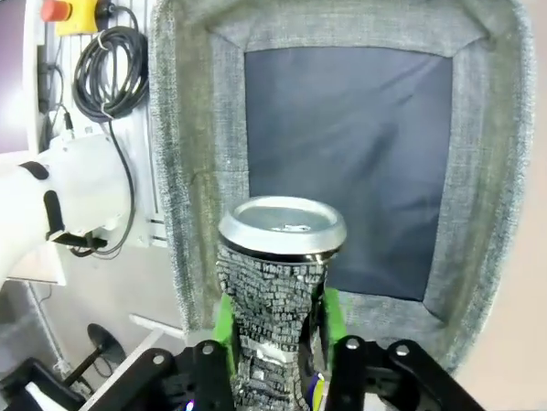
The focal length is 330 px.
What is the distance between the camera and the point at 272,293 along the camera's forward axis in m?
0.12

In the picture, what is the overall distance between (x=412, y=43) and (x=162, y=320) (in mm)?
1889

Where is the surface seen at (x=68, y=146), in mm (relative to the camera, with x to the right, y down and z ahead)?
(-295, -88, 407)

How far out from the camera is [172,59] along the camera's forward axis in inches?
7.88

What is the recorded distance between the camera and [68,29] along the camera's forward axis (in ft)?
1.30

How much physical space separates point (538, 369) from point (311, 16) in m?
0.42

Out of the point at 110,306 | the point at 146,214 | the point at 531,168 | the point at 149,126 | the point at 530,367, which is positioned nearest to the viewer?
the point at 531,168

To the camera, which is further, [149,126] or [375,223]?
[149,126]

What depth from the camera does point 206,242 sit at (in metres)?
0.28

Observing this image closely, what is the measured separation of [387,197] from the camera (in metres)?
0.25

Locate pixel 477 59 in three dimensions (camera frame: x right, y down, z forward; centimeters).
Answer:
(14.1, -10.2, 18.3)

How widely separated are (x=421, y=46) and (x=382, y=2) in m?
0.04

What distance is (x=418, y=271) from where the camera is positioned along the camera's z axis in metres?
0.26

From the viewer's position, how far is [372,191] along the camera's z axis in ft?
0.82

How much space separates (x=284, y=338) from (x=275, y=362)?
0.42 inches

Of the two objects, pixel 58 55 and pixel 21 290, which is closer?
pixel 58 55

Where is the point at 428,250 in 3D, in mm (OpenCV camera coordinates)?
(126, 36, 246)

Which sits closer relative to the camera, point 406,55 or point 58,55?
point 406,55

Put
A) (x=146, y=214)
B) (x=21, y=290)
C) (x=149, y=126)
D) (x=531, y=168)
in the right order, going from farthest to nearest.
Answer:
(x=21, y=290), (x=146, y=214), (x=149, y=126), (x=531, y=168)

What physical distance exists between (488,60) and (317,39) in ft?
0.41

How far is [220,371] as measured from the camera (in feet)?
0.29

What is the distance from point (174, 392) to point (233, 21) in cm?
24.4

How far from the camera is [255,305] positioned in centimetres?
11.9
